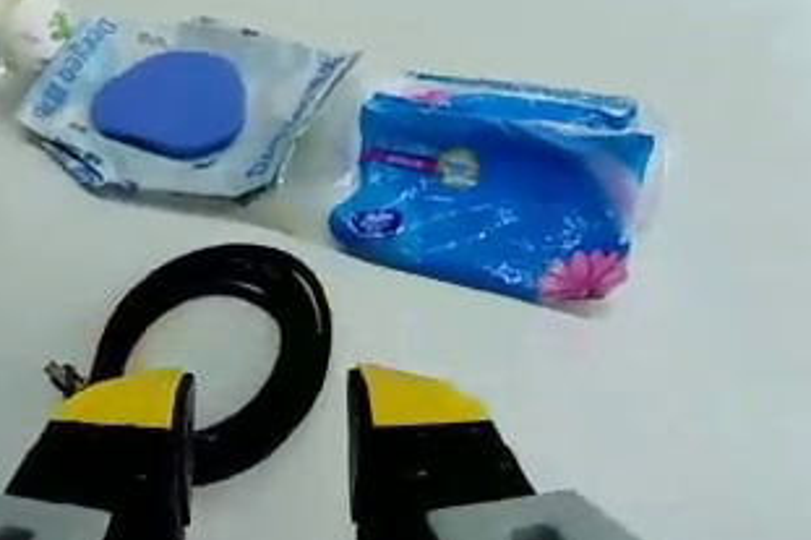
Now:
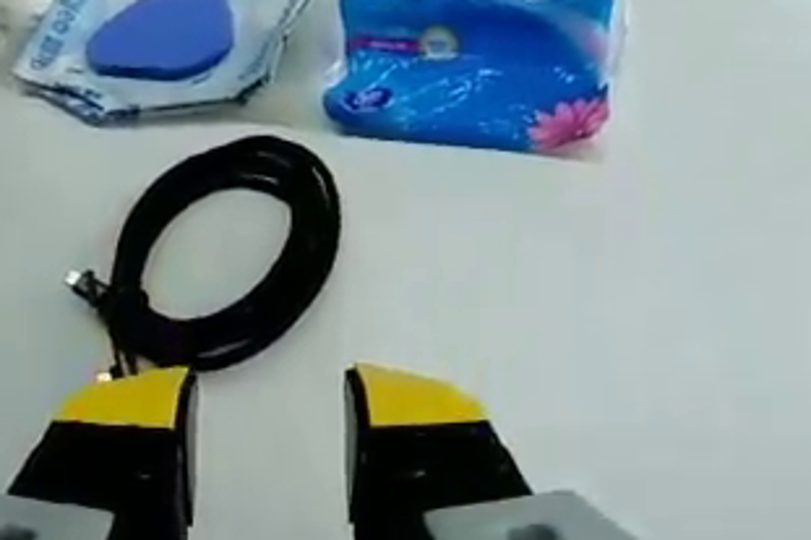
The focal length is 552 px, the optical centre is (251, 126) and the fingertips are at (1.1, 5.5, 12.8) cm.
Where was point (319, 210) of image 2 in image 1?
[311, 334]
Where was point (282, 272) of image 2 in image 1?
[269, 395]
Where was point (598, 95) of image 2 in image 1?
[617, 250]
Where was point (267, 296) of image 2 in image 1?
[252, 417]
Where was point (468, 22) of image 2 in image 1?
[493, 149]
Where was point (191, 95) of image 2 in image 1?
[193, 182]
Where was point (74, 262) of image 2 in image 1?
[56, 348]
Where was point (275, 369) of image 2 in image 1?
[260, 486]
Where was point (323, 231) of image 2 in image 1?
[313, 359]
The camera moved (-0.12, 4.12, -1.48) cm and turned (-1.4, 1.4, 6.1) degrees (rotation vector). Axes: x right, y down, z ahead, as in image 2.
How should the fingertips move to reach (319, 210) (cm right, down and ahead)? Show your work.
Same point in image 1: (311, 334)
Lens distortion: too large to triangulate
Depth by eye ~ 21.6 cm
Right of the camera = (x - centre x) * depth / focal length = (319 - 251) * 21.6 / 552 = 2.7 cm
Down from the camera = (y - centre y) * depth / focal length = (210 - 126) * 21.6 / 552 = 3.3 cm
Offset = (right, down, depth) - fingertips = (2.7, 3.3, 21.6) - (1.1, 5.5, 12.8) = (1.6, -2.2, 8.8) cm
Between the fingers? no
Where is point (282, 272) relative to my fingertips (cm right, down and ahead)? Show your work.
Same point in image 1: (269, 395)
Lens distortion: too large to triangulate
Depth by eye ~ 20.3 cm
Right of the camera = (x - centre x) * depth / focal length = (282 - 251) * 20.3 / 552 = 1.1 cm
Down from the camera = (y - centre y) * depth / focal length = (272 - 126) * 20.3 / 552 = 5.4 cm
Offset = (right, down, depth) - fingertips = (1.1, 5.4, 20.3) - (1.1, 5.5, 12.8) = (0.0, -0.1, 7.5) cm
Between the fingers? no
